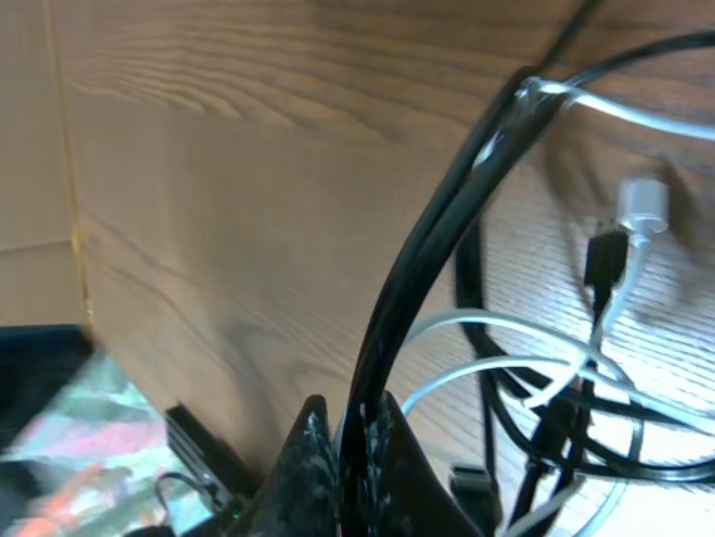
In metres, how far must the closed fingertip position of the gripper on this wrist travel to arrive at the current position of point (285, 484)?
0.03

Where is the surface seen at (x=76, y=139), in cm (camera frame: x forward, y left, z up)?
(72.1, 43.1, 19.8)

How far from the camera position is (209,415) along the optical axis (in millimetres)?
580

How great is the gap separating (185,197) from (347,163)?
0.823 feet

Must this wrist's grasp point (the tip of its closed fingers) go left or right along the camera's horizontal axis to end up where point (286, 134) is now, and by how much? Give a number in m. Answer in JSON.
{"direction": "left", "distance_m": 0.050}

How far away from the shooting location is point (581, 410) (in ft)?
0.80

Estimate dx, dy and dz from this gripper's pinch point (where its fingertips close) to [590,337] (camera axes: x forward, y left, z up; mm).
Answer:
(142, -116, 1)

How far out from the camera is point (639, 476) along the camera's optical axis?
0.23 metres

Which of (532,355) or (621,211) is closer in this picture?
(621,211)

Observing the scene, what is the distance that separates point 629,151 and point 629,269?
51 mm

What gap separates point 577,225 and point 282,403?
12.56 inches

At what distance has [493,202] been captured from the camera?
0.846 ft

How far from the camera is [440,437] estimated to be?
320mm

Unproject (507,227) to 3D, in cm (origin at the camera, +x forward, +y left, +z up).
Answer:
(25.6, -7.8, 2.1)

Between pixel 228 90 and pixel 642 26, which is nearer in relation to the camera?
pixel 642 26

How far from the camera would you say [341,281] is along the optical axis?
0.36m

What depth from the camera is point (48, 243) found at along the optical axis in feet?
2.65

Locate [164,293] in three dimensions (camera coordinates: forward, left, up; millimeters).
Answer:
(600, 243, -31)

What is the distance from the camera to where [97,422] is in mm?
959

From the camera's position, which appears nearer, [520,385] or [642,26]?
[642,26]

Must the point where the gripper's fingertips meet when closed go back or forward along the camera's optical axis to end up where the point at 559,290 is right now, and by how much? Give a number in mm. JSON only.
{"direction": "forward", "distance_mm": 148}

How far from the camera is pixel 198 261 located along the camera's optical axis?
0.51 m

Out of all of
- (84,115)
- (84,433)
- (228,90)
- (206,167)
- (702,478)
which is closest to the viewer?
(702,478)

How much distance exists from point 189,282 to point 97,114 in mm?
294

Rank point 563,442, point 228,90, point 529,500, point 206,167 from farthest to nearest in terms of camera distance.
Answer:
point 206,167 > point 228,90 > point 529,500 > point 563,442

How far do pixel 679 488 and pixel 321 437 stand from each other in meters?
0.22

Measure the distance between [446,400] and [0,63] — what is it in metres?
0.80
